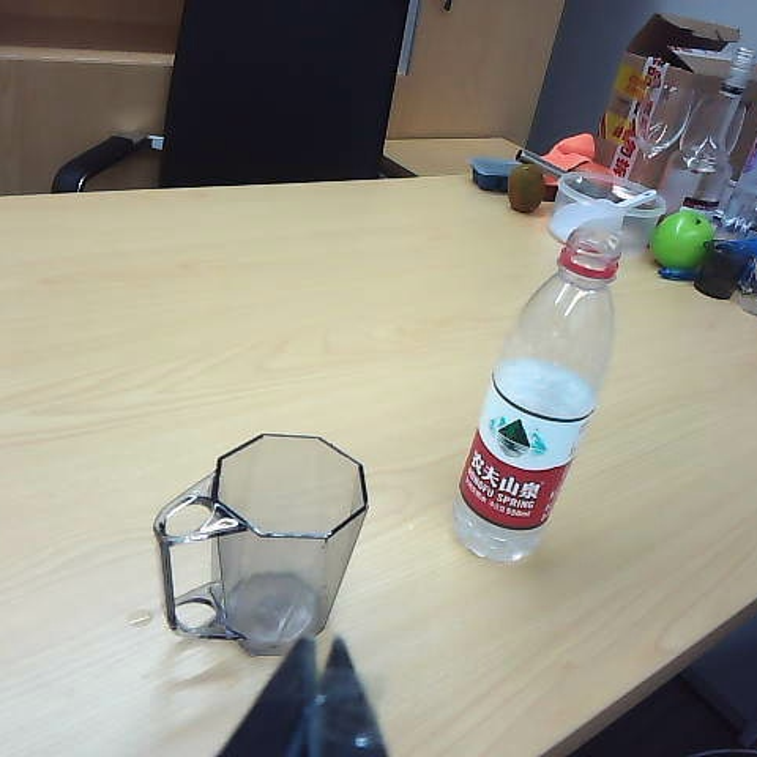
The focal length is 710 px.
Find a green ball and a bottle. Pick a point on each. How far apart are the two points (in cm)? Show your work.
Green ball: pixel (680, 237), depth: about 95.6 cm
Bottle: pixel (554, 361), depth: about 40.3 cm
Difference across the image: about 34.4 cm
Depth difference = 95.6 - 40.3 = 55.3 cm
Distance = sqrt(difference across the image^2 + depth difference^2) = sqrt(34.4^2 + 55.3^2) = 65.1 cm
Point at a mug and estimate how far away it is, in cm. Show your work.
Pixel: (284, 497)
Opposite edges: (220, 638), (287, 436)
Apparent size = sqrt((287 - 220)^2 + (638 - 436)^2) = 213 px
True size: about 11.5 cm
Distance = focal length * true size / apparent size = 710 * 11.5 / 213 = 38.3 cm
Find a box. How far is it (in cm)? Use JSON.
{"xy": [683, 43], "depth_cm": 116.3}
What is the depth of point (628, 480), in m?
0.588
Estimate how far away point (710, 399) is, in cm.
72.4
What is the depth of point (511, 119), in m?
1.993
